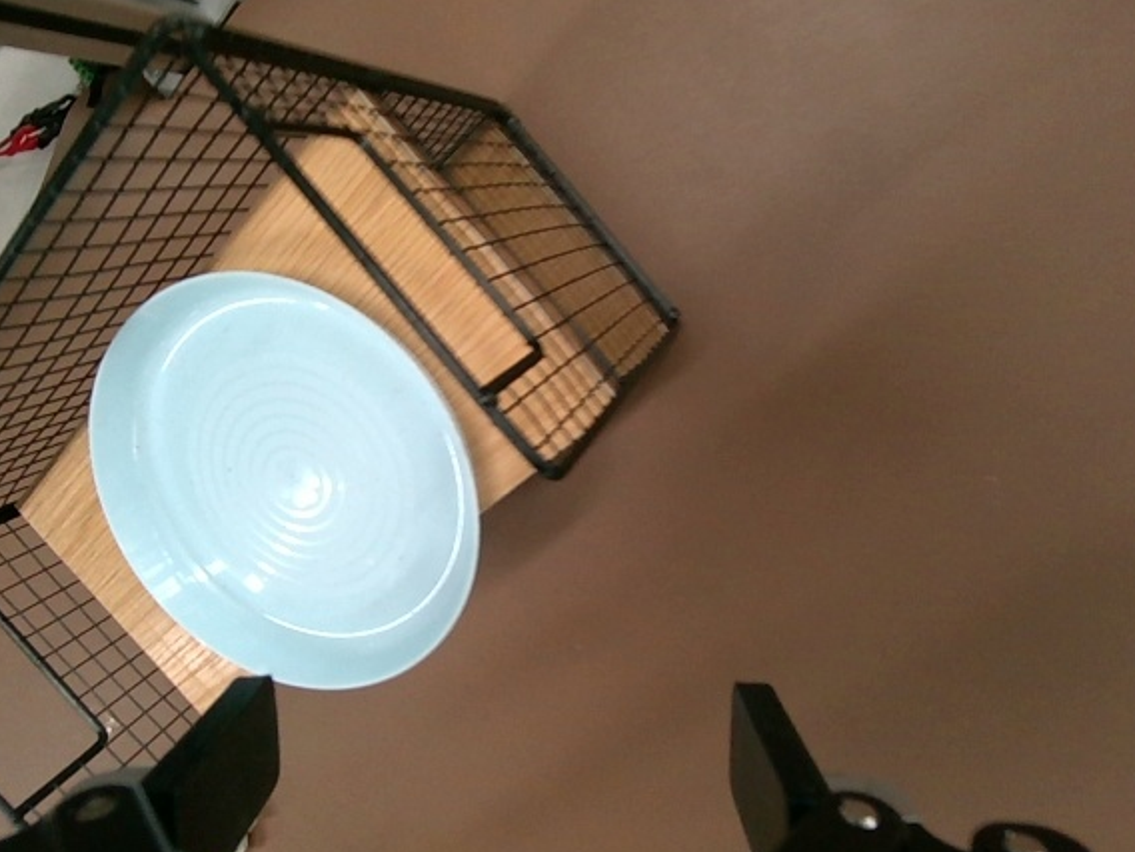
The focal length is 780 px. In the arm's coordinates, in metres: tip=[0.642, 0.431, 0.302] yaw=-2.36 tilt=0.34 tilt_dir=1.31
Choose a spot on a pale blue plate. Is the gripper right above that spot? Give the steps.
Pale blue plate: at (284, 479)
Spot straight below the gripper: (692, 376)
Error right in the image ≈ -0.144 m
Error up in the image ≈ -0.009 m
Image right, in the arm's axes = (cos(yaw), sin(yaw)) = (cos(-2.36), sin(-2.36)) = (-0.710, -0.704)
Image up, in the arm's axes = (-sin(yaw), cos(yaw)) = (0.704, -0.710)
Move = error right × image right + error up × image up = -0.144 × (-0.710, -0.704) + (-0.009) × (0.704, -0.710) = (0.096, 0.108) m
Goal = tip + move = (0.642, 0.431) + (0.096, 0.108) = (0.738, 0.539) m
Distance to move = √(0.096² + 0.108²) = 0.144 m
Lined up (within 0.02 m)? 0.144 ≥ 0.02, so no
